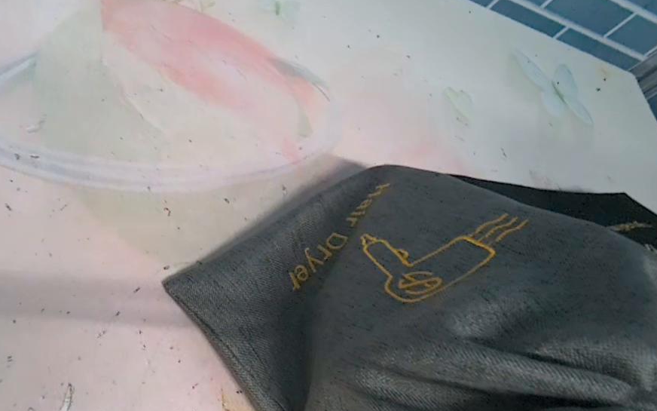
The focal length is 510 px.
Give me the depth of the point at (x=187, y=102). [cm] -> 32.4 cm.
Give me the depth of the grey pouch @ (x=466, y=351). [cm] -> 20.9 cm.
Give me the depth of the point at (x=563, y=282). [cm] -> 22.8 cm.
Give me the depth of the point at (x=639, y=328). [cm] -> 20.3 cm.
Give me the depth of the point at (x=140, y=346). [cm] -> 22.9 cm.
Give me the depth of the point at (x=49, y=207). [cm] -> 23.1 cm.
